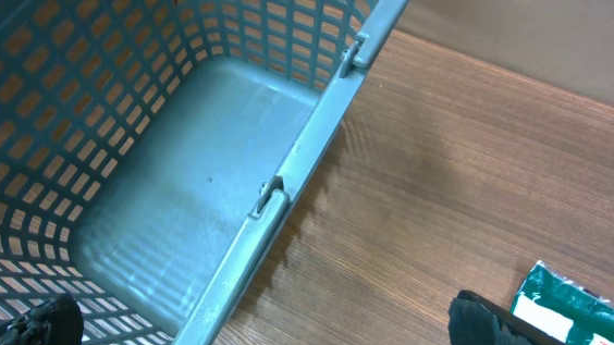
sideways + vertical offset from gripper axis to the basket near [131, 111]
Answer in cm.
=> left by 17.3 / down by 3.7
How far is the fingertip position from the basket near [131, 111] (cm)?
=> 41.3
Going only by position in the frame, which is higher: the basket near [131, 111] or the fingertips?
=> the basket near [131, 111]
